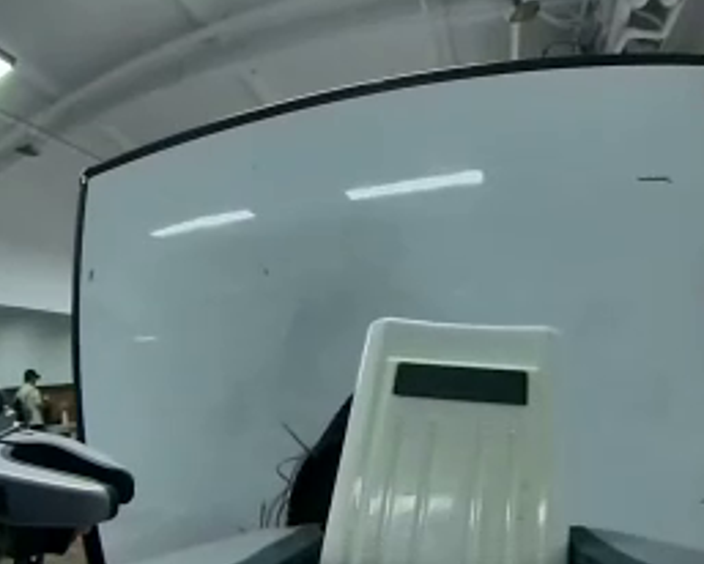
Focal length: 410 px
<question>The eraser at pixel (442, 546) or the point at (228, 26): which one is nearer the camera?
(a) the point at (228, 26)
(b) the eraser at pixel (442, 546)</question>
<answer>b</answer>
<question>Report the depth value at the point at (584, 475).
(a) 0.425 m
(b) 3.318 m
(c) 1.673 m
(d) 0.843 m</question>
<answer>a</answer>
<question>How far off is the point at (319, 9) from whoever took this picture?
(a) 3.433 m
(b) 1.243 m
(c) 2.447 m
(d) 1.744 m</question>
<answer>c</answer>
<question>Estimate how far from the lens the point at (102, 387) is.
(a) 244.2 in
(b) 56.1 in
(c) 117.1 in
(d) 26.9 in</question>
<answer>d</answer>
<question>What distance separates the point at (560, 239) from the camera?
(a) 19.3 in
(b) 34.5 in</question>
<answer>a</answer>
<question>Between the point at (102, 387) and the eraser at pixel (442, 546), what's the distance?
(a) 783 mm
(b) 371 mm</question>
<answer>a</answer>
